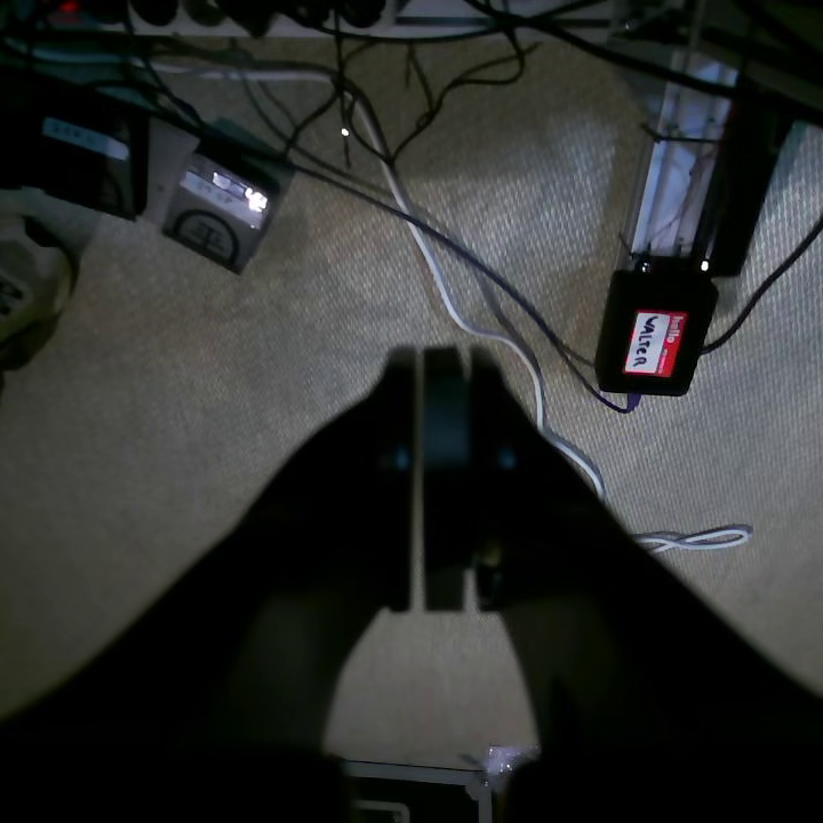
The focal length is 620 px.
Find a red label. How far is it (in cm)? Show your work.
Location: (653, 344)
Opposite edges: (646, 375), (663, 310)
Apparent size = sqrt((663 - 646)^2 + (375 - 310)^2) = 67 px
True size ≈ 7.2 cm
Depth = focal length * true size / apparent size = 620 * 7.2 / 67 = 66.6 cm
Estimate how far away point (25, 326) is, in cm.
74.7
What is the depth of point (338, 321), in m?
0.755
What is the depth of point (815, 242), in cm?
65.0
